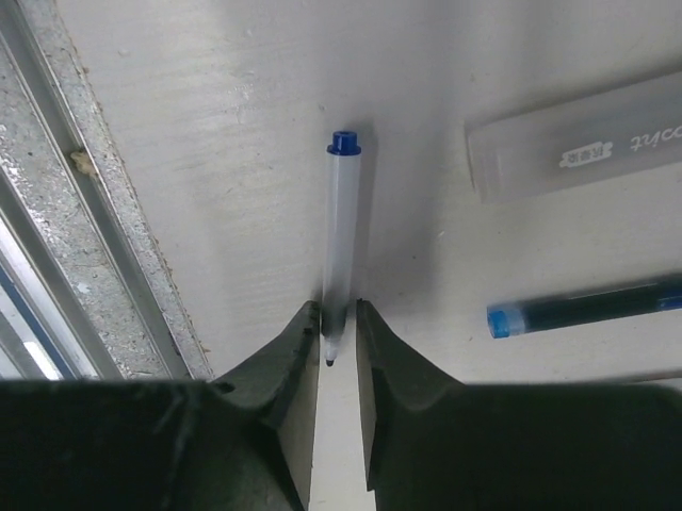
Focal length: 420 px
(1) fingertips—the dark blue pen at (552, 313) distance, in metres?
Solution: ~0.075 m
(2) whats the distance gripper tips -> the white pen at (344, 151)
Answer in metres.
Solution: ~0.058 m
(3) Tell me which way, left or right, the TCP should go for the blue pen cap at (505, 319).
Solution: right
(4) What's the depth of the blue pen cap at (505, 319) in this frame, in metres?
Solution: ~0.146 m
